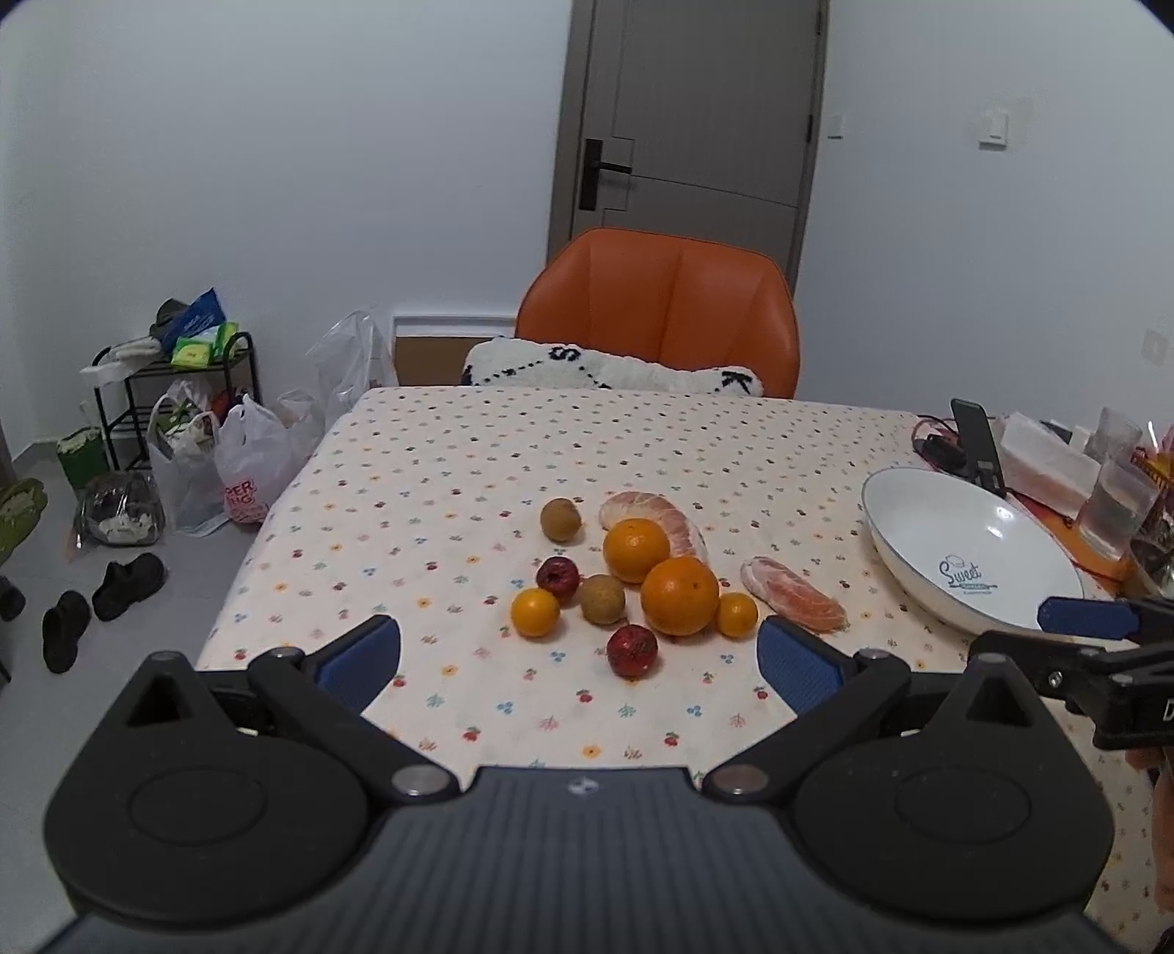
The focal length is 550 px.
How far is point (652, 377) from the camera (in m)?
0.839
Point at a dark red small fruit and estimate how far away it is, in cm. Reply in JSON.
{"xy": [557, 577], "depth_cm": 29.4}
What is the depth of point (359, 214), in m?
1.455
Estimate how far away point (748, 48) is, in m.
1.308
